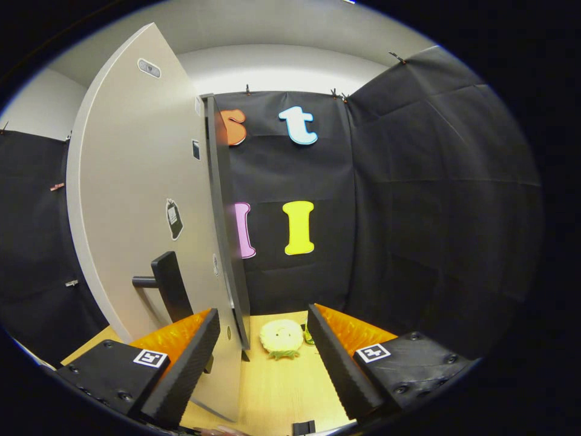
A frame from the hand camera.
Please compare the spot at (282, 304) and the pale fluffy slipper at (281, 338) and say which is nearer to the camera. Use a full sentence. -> When the spot at (282, 304) and the pale fluffy slipper at (281, 338) are compared by distance to the camera, the closer is the pale fluffy slipper at (281, 338).
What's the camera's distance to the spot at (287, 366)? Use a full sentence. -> The spot at (287, 366) appears at a camera distance of 47.0 cm.
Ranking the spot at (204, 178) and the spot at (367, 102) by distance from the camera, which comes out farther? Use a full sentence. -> Of the spot at (204, 178) and the spot at (367, 102), the one sitting further away is the spot at (367, 102).
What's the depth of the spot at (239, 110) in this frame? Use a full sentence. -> From where the picture was taken, the spot at (239, 110) is about 88.1 cm away.
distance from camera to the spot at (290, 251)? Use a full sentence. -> The z-distance from the camera to the spot at (290, 251) is 101.6 cm.
